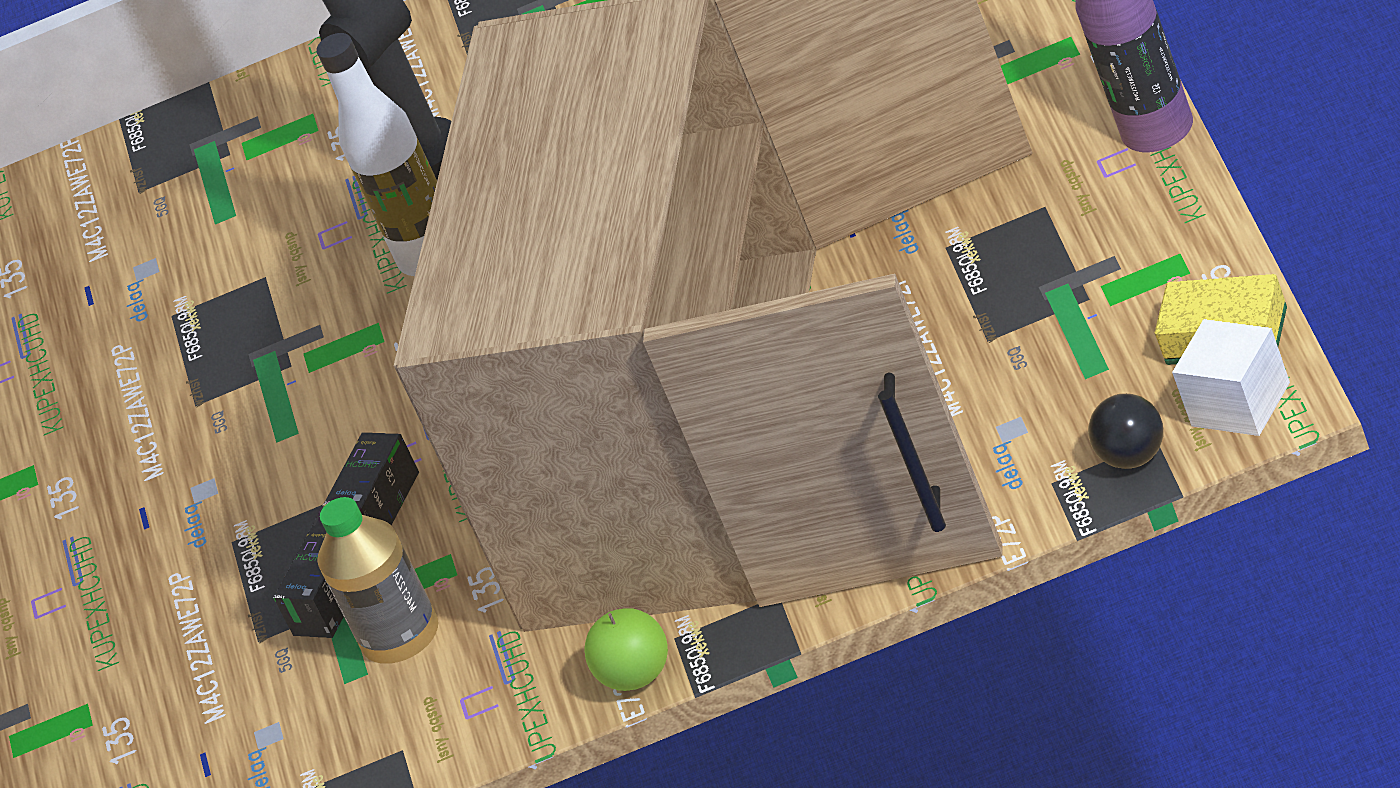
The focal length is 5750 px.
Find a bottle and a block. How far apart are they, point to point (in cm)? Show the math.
Bottle: at (381, 152), depth ≈ 469.0 cm
Block: at (1231, 377), depth ≈ 429.1 cm
Gap in the image plane ≈ 68.2 cm
Depth gap = 469.0 - 429.1 = 39.9 cm
Distance = sqrt(gap in the image plane^2 + depth gap^2) = sqrt(68.2^2 + 39.9^2) = 79.0 cm
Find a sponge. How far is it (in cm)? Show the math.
Pixel: (1217, 305)
Edge pixels: (1156, 326), (1285, 303)
Size in the image = sqrt((1285 - 1156)^2 + (326 - 303)^2) = 131 px
Real size ≈ 10.0 cm
Distance = focal length * real size / size in the image = 5750 * 10.0 / 131 = 438.9 cm
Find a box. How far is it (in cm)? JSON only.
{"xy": [376, 496], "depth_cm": 453.8}
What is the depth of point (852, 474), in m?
4.258
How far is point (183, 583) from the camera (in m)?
4.590
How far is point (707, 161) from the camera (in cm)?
452.9
